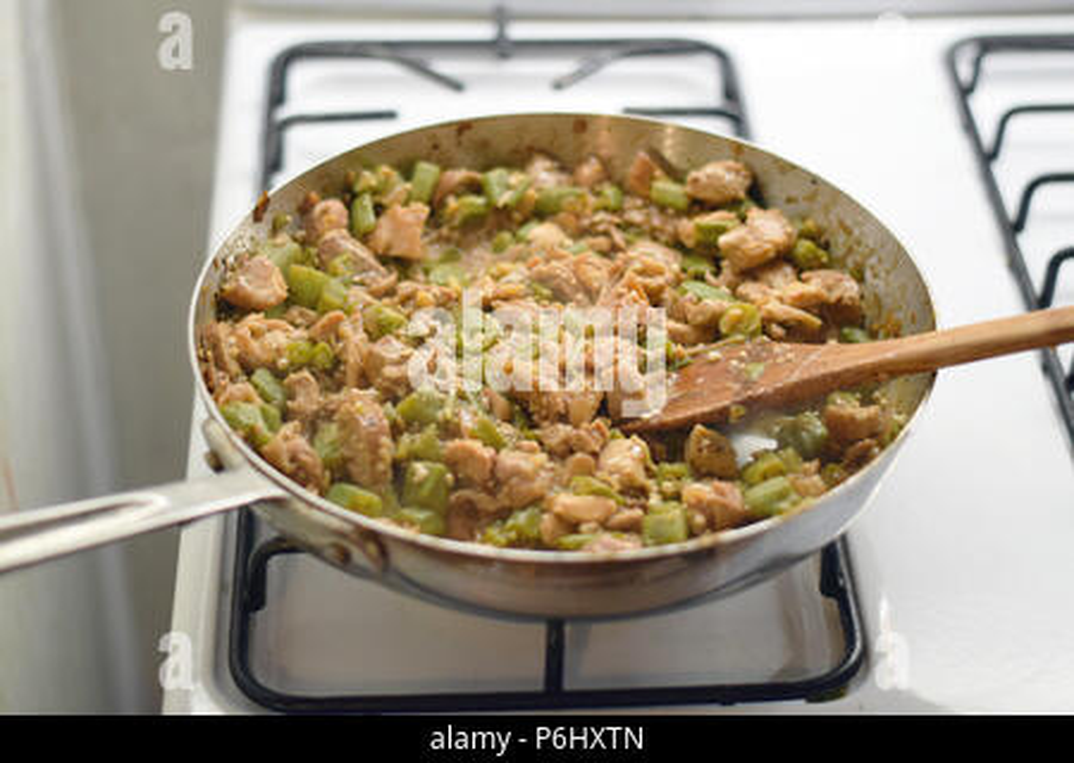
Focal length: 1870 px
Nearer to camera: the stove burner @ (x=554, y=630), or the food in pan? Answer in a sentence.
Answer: Pretty sure it's the stove burner.
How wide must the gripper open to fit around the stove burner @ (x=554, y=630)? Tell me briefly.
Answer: roughly 25.2 cm
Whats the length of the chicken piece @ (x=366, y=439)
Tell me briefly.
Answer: Probably 3.7 cm.
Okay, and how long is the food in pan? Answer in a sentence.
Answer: It's about 26.7 cm long.
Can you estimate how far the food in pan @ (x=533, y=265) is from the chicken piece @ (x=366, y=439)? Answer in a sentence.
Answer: The distance is about 13.0 cm.
